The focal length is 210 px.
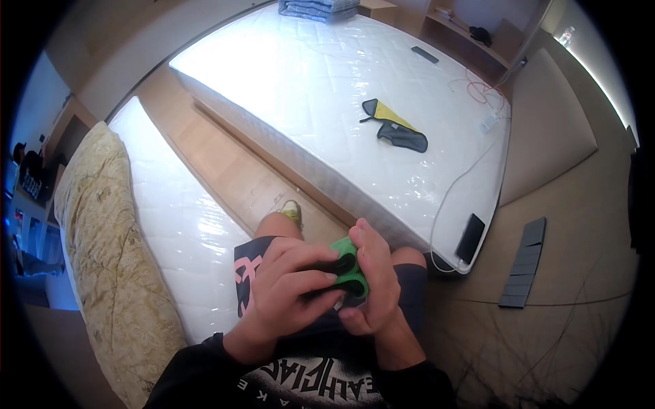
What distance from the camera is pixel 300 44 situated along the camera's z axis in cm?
91.4

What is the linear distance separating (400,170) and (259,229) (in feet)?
1.557

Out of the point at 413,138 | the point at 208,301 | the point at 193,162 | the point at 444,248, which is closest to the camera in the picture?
the point at 208,301

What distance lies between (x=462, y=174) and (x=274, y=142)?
0.735m

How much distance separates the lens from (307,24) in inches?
40.59

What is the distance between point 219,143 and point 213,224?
0.927 meters

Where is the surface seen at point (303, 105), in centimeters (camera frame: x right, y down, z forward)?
(-8.8, -35.6, 73.1)

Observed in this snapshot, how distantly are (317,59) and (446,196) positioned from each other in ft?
2.769

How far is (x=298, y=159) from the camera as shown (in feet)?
2.495

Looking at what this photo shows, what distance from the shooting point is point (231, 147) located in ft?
4.161

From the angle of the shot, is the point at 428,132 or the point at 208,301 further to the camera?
the point at 428,132

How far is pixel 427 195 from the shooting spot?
24.77 inches

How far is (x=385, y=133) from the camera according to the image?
678 millimetres

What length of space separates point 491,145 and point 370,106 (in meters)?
0.612

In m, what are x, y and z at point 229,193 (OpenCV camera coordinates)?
(-0.580, -0.044, 1.162)

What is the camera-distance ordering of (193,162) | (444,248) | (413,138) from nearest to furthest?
(444,248)
(413,138)
(193,162)

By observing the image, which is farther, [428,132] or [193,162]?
[193,162]

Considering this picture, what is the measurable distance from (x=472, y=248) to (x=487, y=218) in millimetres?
148

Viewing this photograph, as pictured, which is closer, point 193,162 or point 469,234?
point 469,234

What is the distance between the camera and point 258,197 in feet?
3.786

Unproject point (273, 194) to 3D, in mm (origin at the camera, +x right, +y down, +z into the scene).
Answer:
(-302, -36, 1161)

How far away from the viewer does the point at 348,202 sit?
2.493 ft

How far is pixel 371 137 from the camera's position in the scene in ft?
2.242
